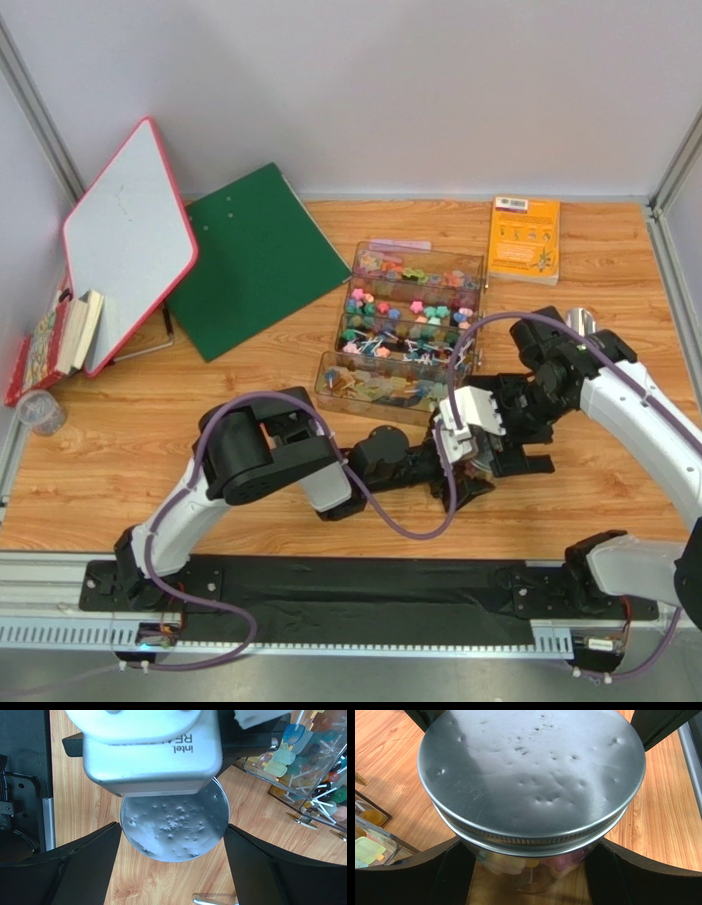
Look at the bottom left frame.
Q: Where is the lid @ (175, 825) left-right relative to the gripper fingers, and how far? A rough figure will do.
A: 4 mm to the right
